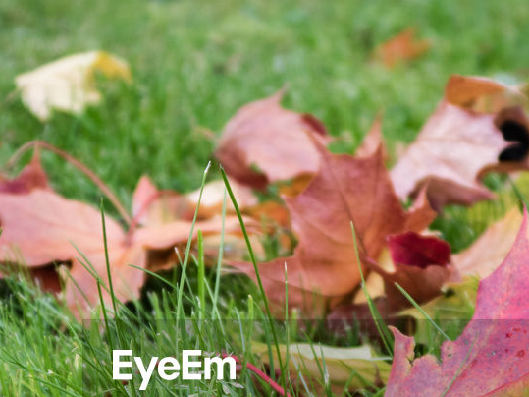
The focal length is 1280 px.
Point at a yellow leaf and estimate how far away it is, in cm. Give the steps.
Position in the image: (69, 82)
Edges: (23, 98), (126, 63)
Apparent size = sqrt((126 - 23)^2 + (98 - 63)^2) = 109 px
Real size ≈ 8.1 cm
Distance = focal length * real size / apparent size = 1280 * 8.1 / 109 = 95.1 cm
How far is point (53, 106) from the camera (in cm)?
94.4
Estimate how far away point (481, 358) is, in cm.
51.7
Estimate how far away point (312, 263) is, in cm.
63.0
